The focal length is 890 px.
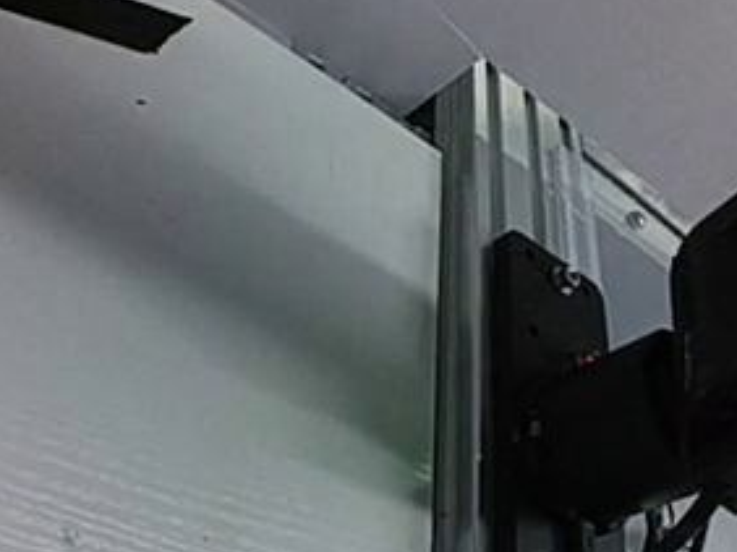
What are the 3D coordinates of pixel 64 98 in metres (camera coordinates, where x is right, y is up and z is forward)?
(-0.101, 0.058, 0.279)

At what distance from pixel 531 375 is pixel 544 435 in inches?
1.38

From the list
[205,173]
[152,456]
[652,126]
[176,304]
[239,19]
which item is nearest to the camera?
[152,456]

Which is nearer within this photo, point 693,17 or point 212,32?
point 212,32

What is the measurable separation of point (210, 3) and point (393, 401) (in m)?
0.174

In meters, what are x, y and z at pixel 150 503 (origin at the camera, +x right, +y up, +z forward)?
(-0.062, -0.063, 0.240)

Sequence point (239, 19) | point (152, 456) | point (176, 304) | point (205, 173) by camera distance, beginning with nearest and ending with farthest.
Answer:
point (152, 456), point (176, 304), point (205, 173), point (239, 19)

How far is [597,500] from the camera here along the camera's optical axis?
31.1 centimetres

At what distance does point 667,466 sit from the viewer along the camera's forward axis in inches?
11.32

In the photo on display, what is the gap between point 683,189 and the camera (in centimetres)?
48.0

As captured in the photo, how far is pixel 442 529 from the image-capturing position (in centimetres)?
30.9

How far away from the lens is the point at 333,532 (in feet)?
0.918

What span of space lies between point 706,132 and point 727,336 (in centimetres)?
22.1

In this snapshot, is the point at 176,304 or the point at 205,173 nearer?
the point at 176,304

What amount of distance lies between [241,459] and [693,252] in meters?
0.162

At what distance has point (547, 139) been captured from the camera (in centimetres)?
44.1

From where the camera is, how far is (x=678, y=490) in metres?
0.294

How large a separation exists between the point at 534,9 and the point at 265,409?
8.81 inches

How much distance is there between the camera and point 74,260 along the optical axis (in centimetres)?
25.8

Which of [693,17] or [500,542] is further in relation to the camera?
[693,17]

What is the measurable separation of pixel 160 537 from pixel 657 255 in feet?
1.137

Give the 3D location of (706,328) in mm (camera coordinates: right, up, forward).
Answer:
(106, -16, 265)

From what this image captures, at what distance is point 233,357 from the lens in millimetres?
283
